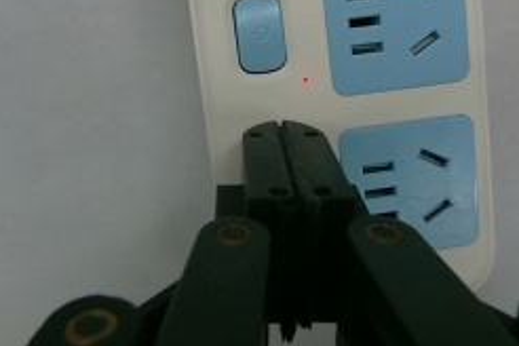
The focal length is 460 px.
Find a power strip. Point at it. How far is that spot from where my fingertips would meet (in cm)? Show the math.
Where the fingertips would meet: pixel (281, 159), depth ≈ 11.4 cm
Power strip: pixel (342, 34), depth ≈ 11.6 cm
Forward = object depth − fingertip depth = 11.6 − 11.4 = 0.2 cm
Right of the fingertips ≈ 1.6 cm
Down from the fingertips ≈ -3.1 cm
Straight-line distance = √(forward² + right² + down²) = √(0.2² + 1.6² + (-3.1)²) = 3.5 cm
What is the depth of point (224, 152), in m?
0.119
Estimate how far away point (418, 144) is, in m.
0.120
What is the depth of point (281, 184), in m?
0.080
